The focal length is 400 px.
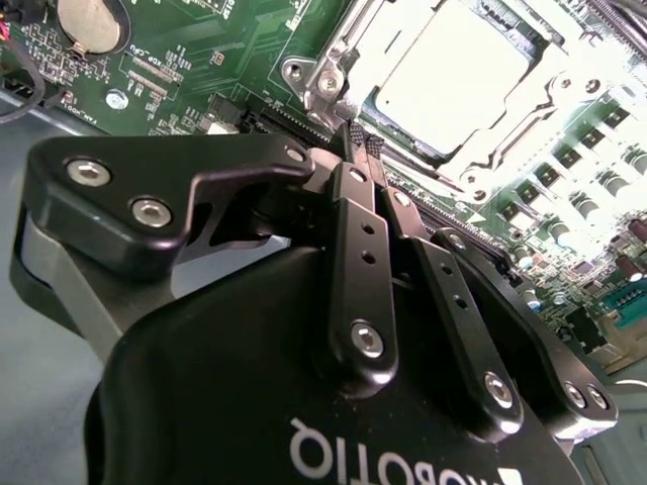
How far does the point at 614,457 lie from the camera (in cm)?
16.6

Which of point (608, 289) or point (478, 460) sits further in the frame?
point (608, 289)

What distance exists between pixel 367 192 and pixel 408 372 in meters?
0.06

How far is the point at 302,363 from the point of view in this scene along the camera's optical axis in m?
0.07

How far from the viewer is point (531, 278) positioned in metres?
0.20

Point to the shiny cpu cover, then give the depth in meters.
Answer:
[552, 96], 0.143 meters

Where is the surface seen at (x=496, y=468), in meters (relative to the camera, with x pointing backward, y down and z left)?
(-0.070, 0.040, -0.031)

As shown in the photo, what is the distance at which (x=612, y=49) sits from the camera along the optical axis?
0.452 ft

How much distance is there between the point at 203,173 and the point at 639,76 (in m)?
0.16

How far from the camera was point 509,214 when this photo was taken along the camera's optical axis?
177 millimetres

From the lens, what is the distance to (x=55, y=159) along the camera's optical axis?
72 mm

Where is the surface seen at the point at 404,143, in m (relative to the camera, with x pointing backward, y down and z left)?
(-0.160, -0.039, -0.033)

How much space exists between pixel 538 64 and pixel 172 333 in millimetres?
143

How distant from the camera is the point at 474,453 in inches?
2.77

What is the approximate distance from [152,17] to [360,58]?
7.3cm

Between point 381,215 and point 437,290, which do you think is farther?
point 381,215

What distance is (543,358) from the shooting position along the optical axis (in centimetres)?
9.7

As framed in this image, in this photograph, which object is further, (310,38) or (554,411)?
(310,38)
